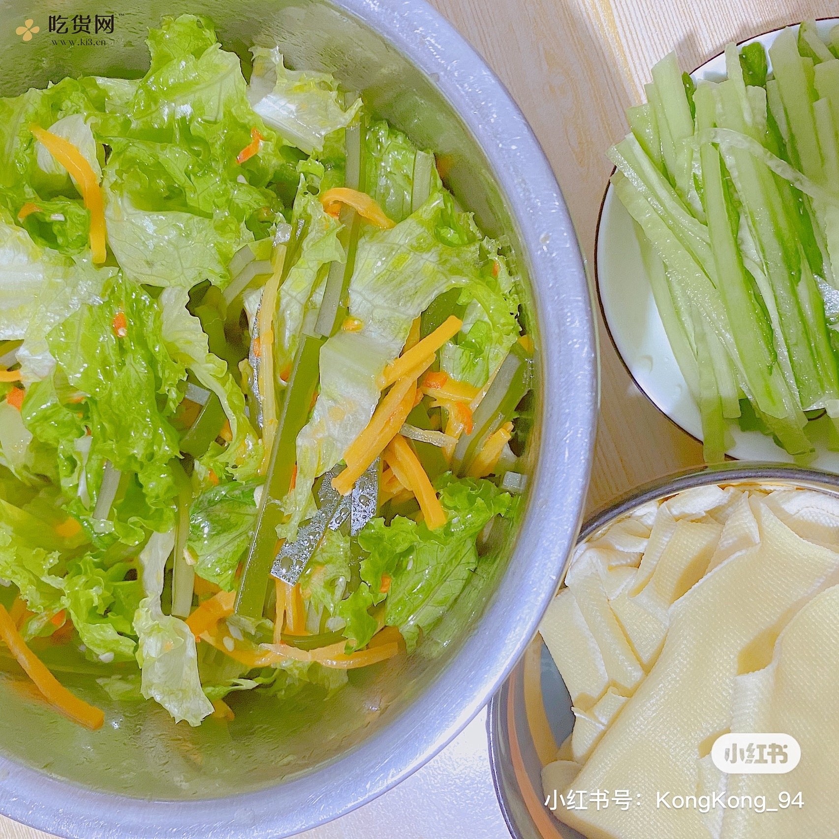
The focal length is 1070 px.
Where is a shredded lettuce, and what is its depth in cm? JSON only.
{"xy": [166, 643], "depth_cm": 34.8}
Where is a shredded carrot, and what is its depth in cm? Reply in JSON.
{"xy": [83, 184], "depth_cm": 35.2}
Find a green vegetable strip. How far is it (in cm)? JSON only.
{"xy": [772, 247], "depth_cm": 38.9}
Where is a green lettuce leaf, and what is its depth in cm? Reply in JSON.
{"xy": [380, 337], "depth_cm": 35.1}
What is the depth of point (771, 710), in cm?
36.5
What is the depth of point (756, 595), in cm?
37.5
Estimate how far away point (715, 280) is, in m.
0.399
